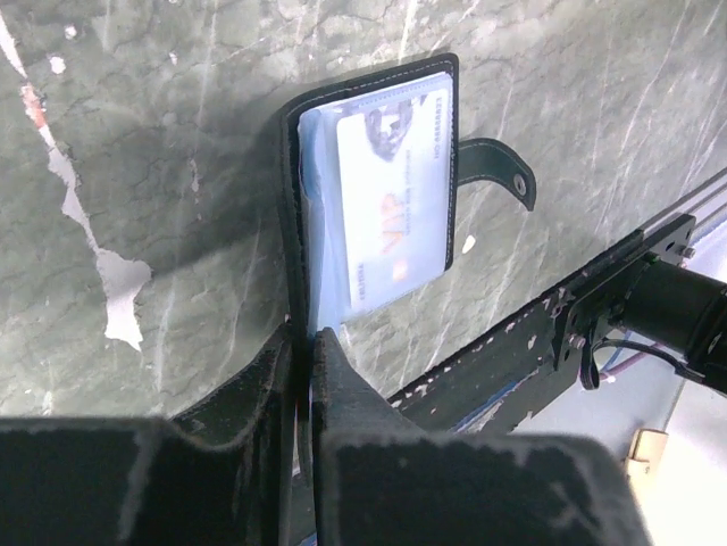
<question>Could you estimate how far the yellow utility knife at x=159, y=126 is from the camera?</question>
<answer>No yellow utility knife in view, so I can't say.</answer>
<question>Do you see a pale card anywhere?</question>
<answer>yes</answer>
